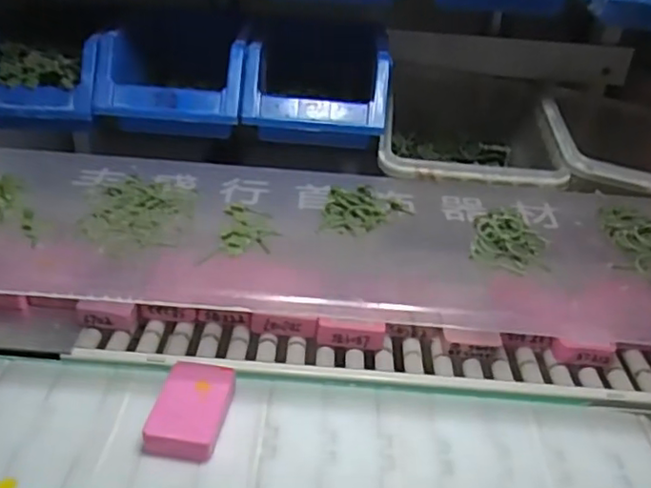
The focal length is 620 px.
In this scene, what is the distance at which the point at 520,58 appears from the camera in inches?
25.88

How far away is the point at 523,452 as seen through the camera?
415 mm

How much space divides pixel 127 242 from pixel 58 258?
44 mm

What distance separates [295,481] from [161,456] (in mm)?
85

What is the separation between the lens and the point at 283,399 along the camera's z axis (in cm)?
43.9

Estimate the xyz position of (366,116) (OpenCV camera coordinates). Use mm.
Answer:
(35, -108, 532)

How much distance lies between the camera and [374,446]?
410mm

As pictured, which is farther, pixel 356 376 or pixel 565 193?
pixel 565 193

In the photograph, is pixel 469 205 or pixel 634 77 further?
pixel 634 77

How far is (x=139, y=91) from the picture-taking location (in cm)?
52.5

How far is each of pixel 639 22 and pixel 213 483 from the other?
0.467 metres

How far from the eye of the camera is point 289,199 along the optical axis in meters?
0.489

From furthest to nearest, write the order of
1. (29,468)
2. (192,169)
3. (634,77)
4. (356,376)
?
1. (634,77)
2. (192,169)
3. (356,376)
4. (29,468)

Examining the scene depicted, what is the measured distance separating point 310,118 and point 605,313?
0.982ft

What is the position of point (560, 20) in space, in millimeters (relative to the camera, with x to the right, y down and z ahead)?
(248, -236, 658)

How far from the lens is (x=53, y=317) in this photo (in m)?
0.509

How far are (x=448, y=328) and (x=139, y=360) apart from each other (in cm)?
24.3

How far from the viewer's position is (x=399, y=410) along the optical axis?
0.439 meters

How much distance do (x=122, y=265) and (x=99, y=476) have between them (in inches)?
5.15

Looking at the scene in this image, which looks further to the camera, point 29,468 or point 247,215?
point 247,215

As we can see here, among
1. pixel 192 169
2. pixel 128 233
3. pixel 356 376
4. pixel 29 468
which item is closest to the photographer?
pixel 29 468

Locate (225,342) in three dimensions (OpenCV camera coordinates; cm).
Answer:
(-8.1, 7.9, 50.2)

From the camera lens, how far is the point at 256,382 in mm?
450
